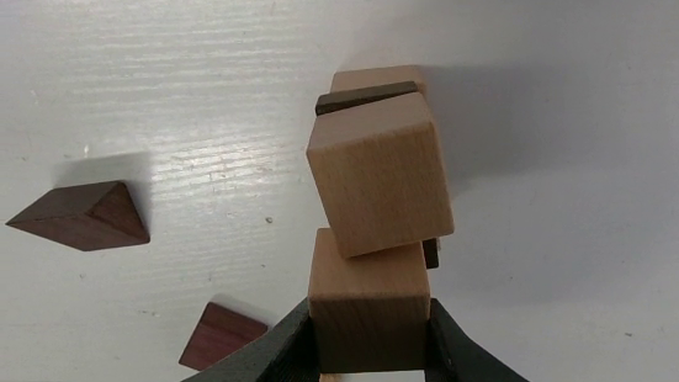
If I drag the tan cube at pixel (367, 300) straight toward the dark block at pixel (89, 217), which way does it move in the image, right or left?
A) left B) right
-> A
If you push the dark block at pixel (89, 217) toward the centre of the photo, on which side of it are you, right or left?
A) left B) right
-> A
